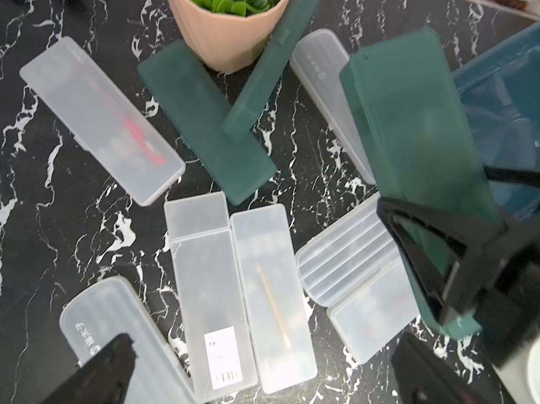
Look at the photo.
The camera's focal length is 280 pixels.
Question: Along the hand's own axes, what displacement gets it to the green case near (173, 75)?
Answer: Left: 11.0cm, up: 5.1cm, forward: 29.5cm

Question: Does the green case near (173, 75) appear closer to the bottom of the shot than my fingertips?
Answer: No

